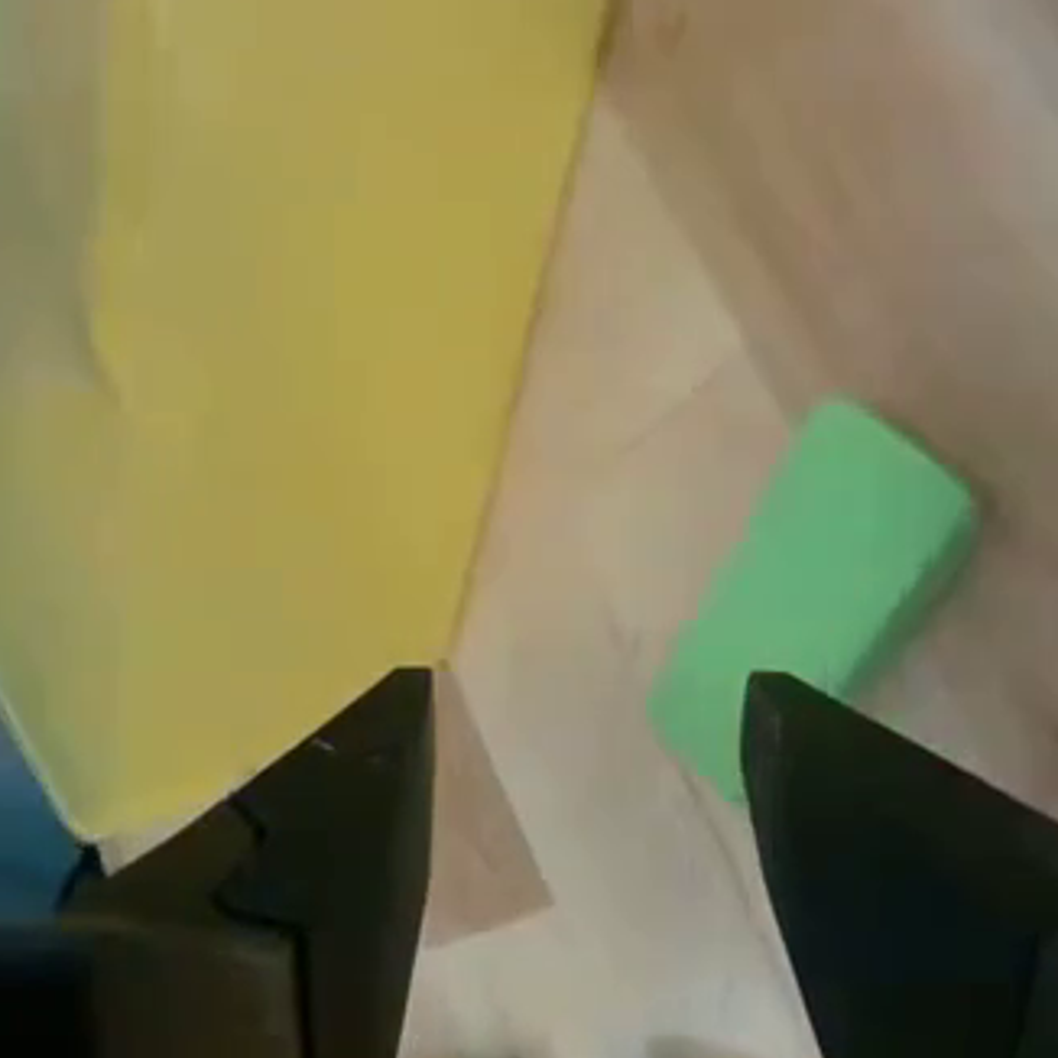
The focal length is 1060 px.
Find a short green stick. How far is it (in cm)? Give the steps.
Position in the image: (816, 598)
Edge pixels: (733, 550), (875, 663)
Size in pixels = √((875 − 733)² + (663 − 550)²) = 181 px
Real size ≈ 2.2 cm
Depth = focal length × real size ÷ size in pixels = 1060 × 2.2 ÷ 181 = 12.9 cm
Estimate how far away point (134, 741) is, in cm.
16.0
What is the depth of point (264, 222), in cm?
13.2
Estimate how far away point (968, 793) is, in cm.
7.7
